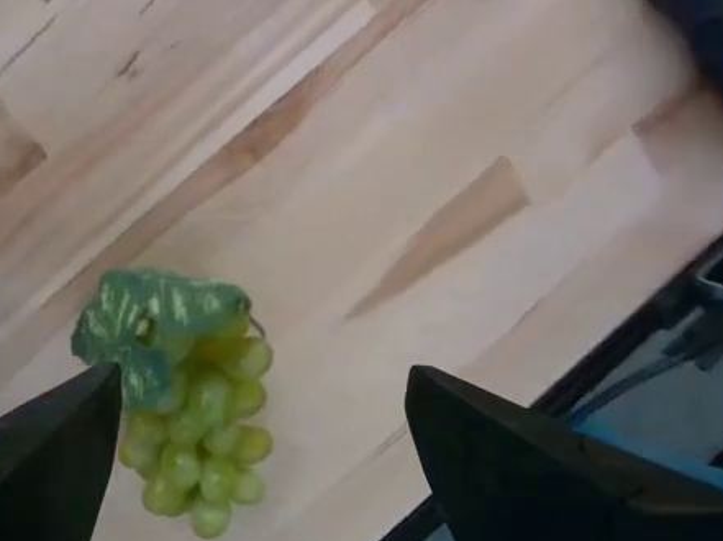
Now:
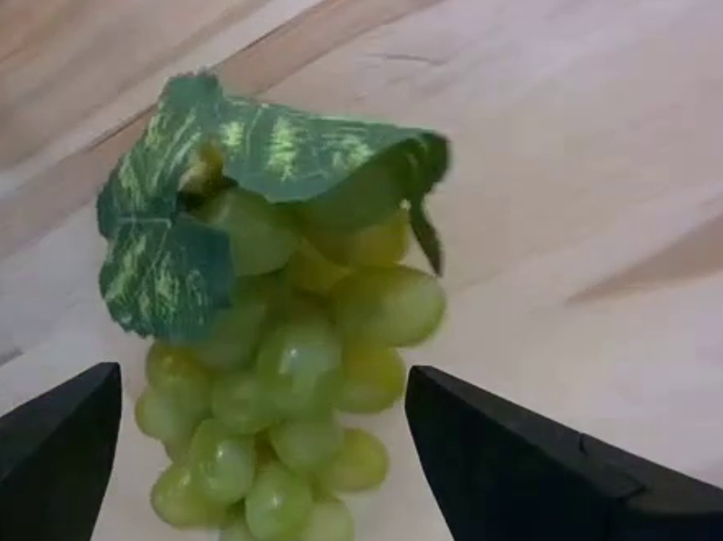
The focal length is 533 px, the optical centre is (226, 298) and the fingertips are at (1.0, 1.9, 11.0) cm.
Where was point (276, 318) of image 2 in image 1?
[193, 380]
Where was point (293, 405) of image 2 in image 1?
[212, 420]
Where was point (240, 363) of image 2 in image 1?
[180, 407]
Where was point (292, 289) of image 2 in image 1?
[196, 362]
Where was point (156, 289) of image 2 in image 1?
[130, 383]
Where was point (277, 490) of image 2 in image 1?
[215, 472]
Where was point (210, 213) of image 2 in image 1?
[150, 341]
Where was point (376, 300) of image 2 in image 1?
[238, 361]
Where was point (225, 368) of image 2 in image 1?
[172, 412]
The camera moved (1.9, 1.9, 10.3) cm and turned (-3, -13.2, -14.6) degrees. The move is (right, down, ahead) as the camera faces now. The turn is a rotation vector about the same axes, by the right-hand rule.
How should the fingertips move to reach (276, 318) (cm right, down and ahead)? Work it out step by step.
Match in image 1: (193, 380)
Lens distortion: small
With the camera's turn undone = (193, 380) rotated by (3, 13.2, 14.6) degrees = (299, 357)
Disparity in y = 357 − 318 = 39 px
Pixels from centre = 357 − 298 = 59 px
Depth = (focal length × move down − pixels from centre × move ahead) ÷ disparity = (533 × 1.9 − 59 × 10.3) ÷ 39 = (1012.7 − 607.7) ÷ 39 = 405 ÷ 39 = 10.4 cm
Right of the camera = (x − centre x) × depth ÷ focal length = (276 − 226) × 10.4 ÷ 533 = 1.0 cm
Down from the camera = (y − centre y) × depth ÷ focal length = (318 − 298) × 10.4 ÷ 533 = 0.4 cm
Offset = (right, down, depth) − fingertips = (1.0, 0.4, 10.4) − (1.0, 1.9, 11.0) = (0.0, -1.5, -0.6) cm
If I closed now, would that point be between the fingertips? maybe
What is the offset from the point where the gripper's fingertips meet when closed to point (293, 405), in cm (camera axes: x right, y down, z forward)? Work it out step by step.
Match in image 1: (212, 420)
Lens distortion: small, but the parallax is too slight for a reliable depth
Estimated depth ≈ 10.8 cm
Right of the camera = (x − centre x) × depth ÷ focal length = (293 − 226) × 10.8 ÷ 533 = 1.4 cm
Down from the camera = (y − centre y) × depth ÷ focal length = (405 − 298) × 10.8 ÷ 533 = 2.2 cm
Offset = (right, down, depth) − fingertips = (1.4, 2.2, 10.8) − (1.0, 1.9, 11.0) = (0.4, 0.3, -0.2) cm
If I closed now, would that point be between the fingertips? yes
